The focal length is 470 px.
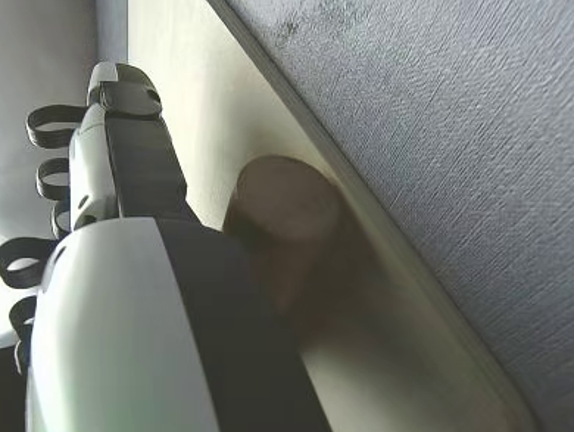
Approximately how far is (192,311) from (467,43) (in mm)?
70

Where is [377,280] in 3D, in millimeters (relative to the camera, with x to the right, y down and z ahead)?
(22, 16, 117)

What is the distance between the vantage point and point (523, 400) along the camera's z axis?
0.094 metres

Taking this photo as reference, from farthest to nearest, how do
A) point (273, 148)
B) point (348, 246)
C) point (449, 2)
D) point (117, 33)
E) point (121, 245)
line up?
point (117, 33)
point (273, 148)
point (348, 246)
point (449, 2)
point (121, 245)

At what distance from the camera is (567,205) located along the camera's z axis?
8.2cm

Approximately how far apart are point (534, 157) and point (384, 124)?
37 millimetres

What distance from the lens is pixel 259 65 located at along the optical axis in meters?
0.146

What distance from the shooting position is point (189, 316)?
0.205 ft

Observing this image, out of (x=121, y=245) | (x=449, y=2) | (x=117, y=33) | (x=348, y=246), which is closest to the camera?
(x=121, y=245)

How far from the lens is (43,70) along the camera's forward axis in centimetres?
31.4

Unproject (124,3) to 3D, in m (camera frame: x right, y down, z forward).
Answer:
(-0.082, -0.106, 0.245)

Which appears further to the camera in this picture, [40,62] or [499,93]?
[40,62]

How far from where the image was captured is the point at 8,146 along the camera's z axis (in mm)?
337

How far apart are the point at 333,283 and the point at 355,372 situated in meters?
0.027

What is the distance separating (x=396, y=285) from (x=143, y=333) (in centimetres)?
7.0

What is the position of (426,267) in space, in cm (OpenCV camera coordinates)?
(3.2, 1.2, 11.0)

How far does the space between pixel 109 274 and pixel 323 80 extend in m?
0.085

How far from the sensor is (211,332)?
0.062m

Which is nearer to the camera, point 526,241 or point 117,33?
point 526,241

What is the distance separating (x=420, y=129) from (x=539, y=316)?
0.045 meters

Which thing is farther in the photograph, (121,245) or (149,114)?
(149,114)

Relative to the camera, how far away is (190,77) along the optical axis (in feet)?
0.609

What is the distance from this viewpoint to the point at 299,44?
136 mm
